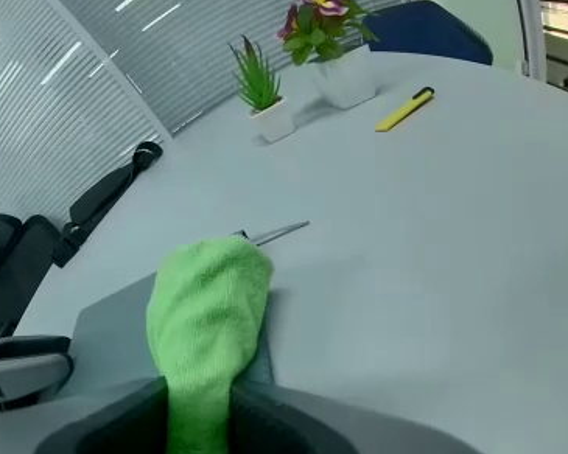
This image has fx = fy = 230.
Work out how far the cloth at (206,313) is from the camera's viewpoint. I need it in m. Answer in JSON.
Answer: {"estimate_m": 0.095}
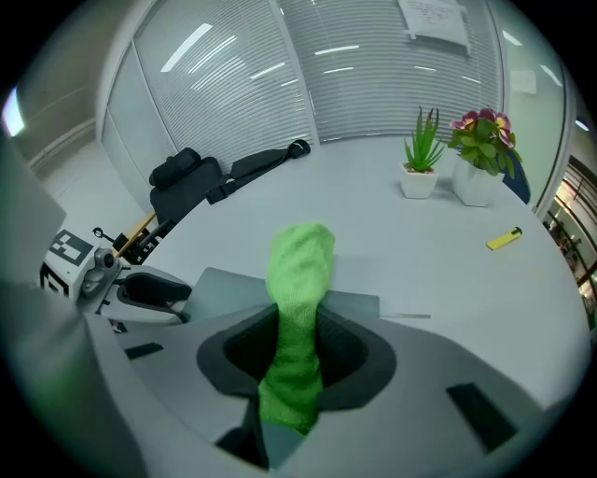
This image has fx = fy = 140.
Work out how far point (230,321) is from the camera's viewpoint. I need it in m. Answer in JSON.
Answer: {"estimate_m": 0.065}
